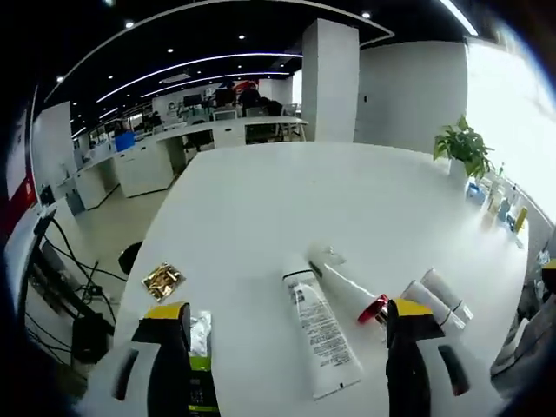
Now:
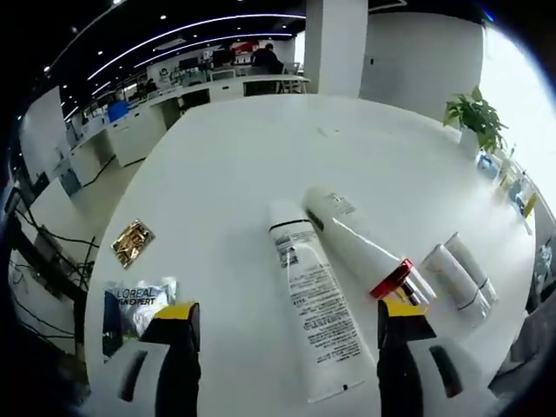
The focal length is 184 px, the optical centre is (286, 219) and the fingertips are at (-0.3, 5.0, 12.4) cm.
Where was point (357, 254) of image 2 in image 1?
[346, 293]
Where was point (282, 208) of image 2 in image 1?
[291, 261]
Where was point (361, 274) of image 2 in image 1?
[349, 307]
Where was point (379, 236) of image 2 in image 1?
[363, 279]
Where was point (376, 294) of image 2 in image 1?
[361, 320]
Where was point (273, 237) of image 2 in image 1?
[286, 283]
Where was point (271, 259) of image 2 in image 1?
[284, 300]
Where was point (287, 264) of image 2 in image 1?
[297, 301]
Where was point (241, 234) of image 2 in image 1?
[260, 281]
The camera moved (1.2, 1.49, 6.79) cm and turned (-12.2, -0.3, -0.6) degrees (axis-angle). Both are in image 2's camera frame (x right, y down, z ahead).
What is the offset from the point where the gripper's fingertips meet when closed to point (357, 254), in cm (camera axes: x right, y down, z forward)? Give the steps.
In image 1: (346, 293)
Lens distortion: too large to triangulate
Depth by eye ≈ 14.7 cm
Right of the camera ≈ 6.1 cm
Down from the camera ≈ 2.9 cm
From the fingertips = (right, down, depth) - fingertips = (6.1, 2.9, 14.7) - (-0.3, 5.0, 12.4) = (6.4, -2.1, 2.3) cm
Is that point where the fingertips would close? no
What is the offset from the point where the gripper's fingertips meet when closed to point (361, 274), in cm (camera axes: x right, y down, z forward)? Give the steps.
In image 1: (349, 307)
Lens distortion: too large to triangulate
Depth by eye ≈ 14.4 cm
Right of the camera ≈ 6.5 cm
Down from the camera ≈ 4.7 cm
From the fingertips = (right, down, depth) - fingertips = (6.5, 4.7, 14.4) - (-0.3, 5.0, 12.4) = (6.8, -0.3, 2.0) cm
Is that point where the fingertips would close? no
